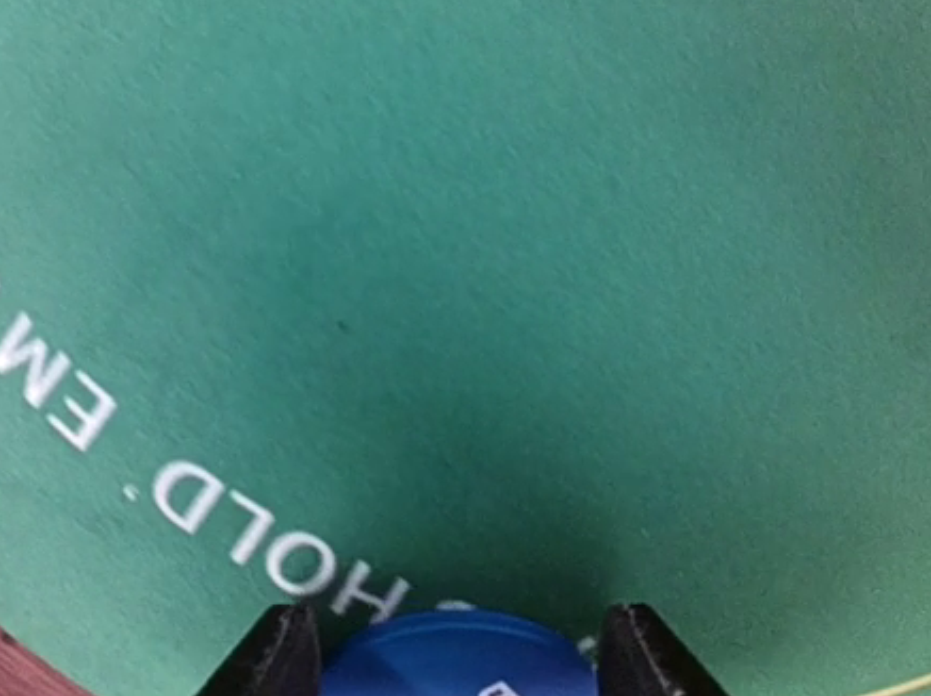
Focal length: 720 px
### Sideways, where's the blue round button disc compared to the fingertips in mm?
Left by 3 millimetres.

